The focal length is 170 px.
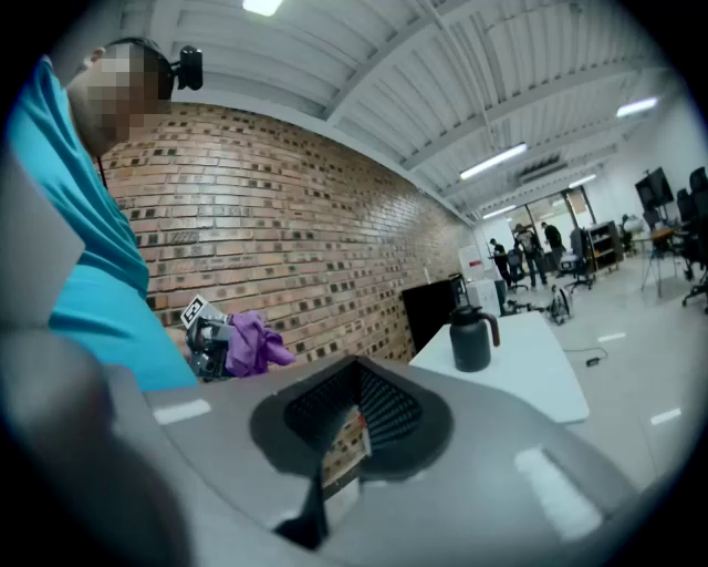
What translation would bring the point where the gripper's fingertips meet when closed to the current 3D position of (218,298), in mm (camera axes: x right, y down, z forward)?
(-544, 32, 440)

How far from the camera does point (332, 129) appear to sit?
128.8 cm

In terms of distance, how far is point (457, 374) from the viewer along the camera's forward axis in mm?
495

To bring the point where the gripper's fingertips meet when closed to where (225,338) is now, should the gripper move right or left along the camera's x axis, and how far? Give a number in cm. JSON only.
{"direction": "left", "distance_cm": 21.1}

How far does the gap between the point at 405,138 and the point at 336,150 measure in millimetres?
1327

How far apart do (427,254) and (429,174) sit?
2.014m

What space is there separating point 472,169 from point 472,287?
1936mm

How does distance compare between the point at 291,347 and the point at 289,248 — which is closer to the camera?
the point at 291,347

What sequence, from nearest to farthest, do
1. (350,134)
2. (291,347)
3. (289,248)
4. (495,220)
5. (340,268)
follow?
(291,347), (289,248), (340,268), (350,134), (495,220)

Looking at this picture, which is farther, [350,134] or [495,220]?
[495,220]

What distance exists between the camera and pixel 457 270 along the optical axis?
2665mm

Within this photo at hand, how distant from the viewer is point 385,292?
3.983 feet

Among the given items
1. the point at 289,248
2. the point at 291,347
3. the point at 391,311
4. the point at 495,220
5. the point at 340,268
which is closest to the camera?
the point at 291,347

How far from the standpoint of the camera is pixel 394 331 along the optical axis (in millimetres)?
1182

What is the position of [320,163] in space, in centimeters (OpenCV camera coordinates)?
(-27.5, -84.5, 108.3)

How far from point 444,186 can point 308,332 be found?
4176mm

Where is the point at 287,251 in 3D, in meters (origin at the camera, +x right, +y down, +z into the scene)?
(-0.350, -0.125, 0.790)

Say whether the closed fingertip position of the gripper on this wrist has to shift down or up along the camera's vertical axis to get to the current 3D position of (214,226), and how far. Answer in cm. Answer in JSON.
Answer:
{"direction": "up", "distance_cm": 27.3}

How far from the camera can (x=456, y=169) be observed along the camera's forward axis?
271.1 cm

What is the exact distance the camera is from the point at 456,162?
8.094 feet

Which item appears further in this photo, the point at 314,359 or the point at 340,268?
the point at 340,268

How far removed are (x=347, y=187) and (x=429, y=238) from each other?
4.486 feet

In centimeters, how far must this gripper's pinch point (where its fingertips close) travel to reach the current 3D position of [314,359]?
76.3

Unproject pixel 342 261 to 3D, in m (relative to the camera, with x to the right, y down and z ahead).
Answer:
(-0.091, -0.093, 1.010)

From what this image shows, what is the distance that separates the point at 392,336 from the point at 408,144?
2.555m

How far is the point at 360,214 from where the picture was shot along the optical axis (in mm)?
1236

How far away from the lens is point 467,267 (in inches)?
72.04
